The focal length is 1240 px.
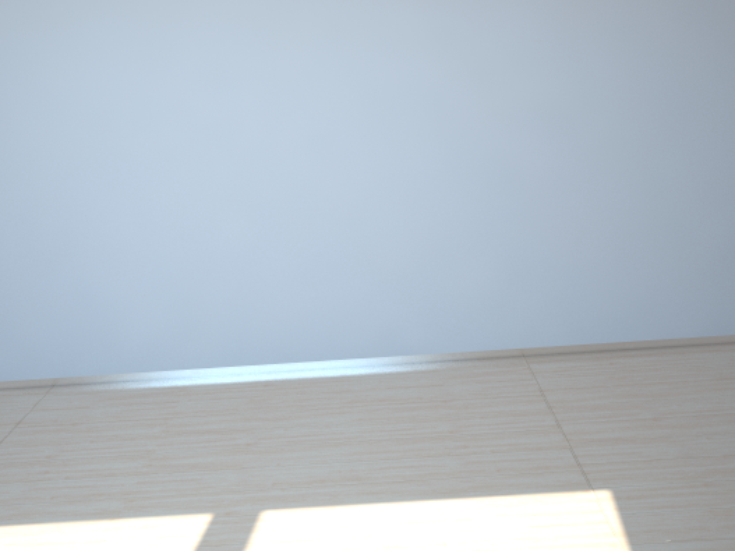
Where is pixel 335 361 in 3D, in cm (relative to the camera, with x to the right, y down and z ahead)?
(-16, 43, 626)

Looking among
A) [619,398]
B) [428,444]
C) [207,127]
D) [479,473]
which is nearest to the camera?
[479,473]

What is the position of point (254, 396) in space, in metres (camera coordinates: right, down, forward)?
(-0.53, 0.57, 5.84)

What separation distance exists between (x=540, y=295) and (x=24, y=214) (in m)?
2.60

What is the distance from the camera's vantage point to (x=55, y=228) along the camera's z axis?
613cm

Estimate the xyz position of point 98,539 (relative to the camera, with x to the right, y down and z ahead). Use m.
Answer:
(-0.91, 0.89, 4.23)

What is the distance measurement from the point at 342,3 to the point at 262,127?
719 mm

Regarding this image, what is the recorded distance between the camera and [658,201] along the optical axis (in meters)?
6.11

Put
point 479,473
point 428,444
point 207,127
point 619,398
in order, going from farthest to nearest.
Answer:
point 207,127, point 619,398, point 428,444, point 479,473

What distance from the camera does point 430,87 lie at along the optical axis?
6008 millimetres

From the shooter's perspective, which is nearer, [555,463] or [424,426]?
[555,463]

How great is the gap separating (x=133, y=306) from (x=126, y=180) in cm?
63

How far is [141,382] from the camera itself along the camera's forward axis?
6227 millimetres

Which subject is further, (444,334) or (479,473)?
(444,334)

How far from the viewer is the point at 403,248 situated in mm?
6156

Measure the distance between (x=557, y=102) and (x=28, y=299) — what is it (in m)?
2.81

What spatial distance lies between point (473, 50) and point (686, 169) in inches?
47.3

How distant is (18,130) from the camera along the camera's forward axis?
6.04m

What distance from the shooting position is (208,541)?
414 centimetres

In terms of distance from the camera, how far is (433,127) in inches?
238

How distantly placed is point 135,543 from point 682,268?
322cm

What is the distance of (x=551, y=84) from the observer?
19.7 feet

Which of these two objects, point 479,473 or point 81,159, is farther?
point 81,159
